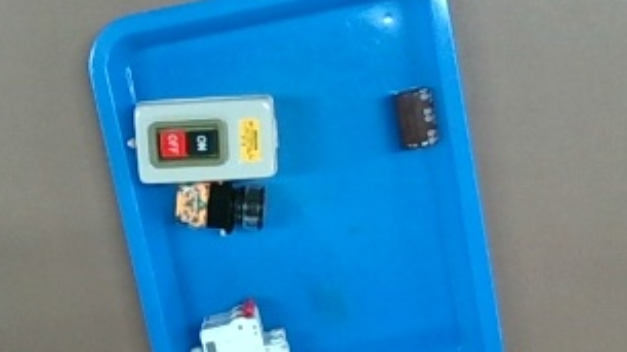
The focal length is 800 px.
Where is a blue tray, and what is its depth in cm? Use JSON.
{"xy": [369, 264], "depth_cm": 62.6}
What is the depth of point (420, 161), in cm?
61.1
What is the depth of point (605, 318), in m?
0.630
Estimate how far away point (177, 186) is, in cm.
60.5
